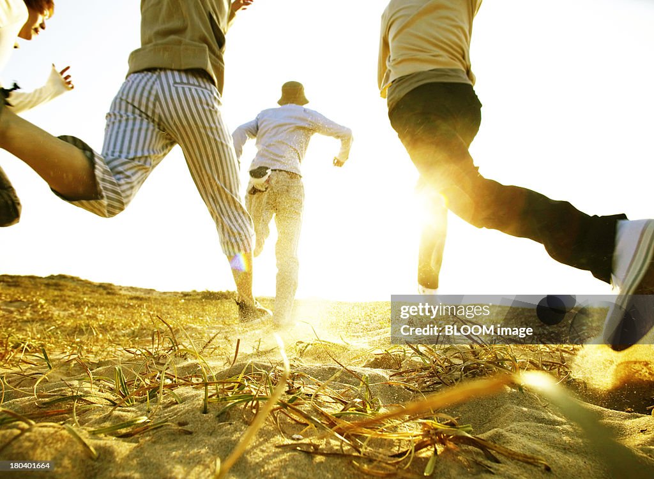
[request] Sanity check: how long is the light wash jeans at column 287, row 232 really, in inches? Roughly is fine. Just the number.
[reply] 35
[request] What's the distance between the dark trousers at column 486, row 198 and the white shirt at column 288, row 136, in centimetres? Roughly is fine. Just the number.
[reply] 171
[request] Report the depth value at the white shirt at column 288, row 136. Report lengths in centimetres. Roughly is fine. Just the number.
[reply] 282
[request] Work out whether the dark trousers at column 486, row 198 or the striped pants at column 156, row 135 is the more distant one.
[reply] striped pants
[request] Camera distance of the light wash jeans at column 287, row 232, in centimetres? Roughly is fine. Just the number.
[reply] 267
